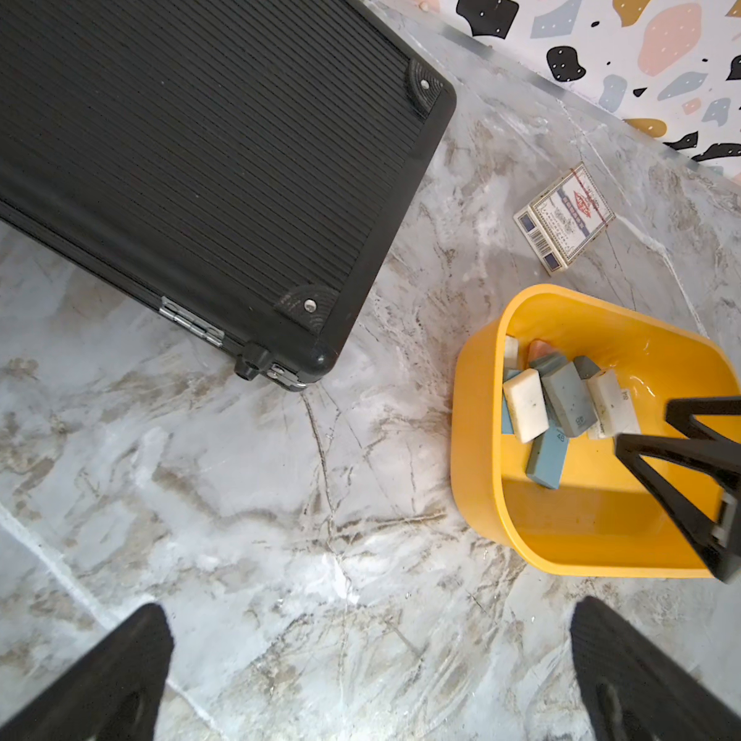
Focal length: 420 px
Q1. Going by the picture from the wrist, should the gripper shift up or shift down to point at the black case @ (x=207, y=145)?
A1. up

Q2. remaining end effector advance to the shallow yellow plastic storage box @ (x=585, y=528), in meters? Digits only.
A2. 0.178

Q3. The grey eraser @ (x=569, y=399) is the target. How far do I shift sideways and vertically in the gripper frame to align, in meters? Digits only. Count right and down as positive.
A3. [0.135, 0.049]

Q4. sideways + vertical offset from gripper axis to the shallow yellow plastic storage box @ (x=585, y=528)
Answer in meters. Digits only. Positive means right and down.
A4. [0.165, 0.150]

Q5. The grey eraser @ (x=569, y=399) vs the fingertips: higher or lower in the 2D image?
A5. higher

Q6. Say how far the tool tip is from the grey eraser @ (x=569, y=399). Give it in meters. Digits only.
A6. 0.236

